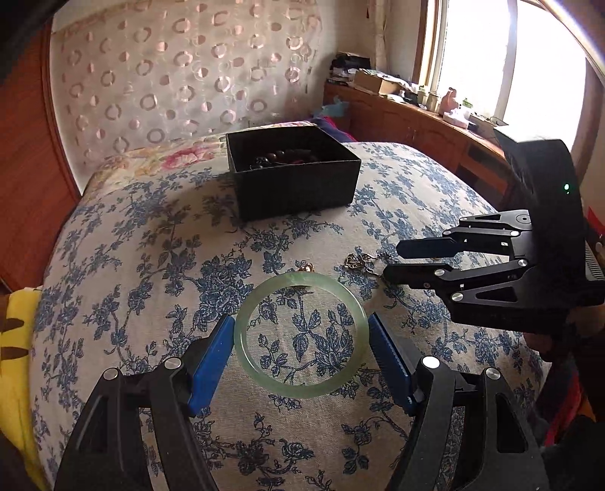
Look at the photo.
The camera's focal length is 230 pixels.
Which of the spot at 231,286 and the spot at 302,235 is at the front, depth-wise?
The spot at 231,286.
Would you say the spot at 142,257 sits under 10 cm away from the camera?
No.
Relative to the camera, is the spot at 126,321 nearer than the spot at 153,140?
Yes.
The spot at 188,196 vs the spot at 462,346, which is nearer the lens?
The spot at 462,346.
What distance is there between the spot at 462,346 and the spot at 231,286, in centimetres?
About 19.6 cm.
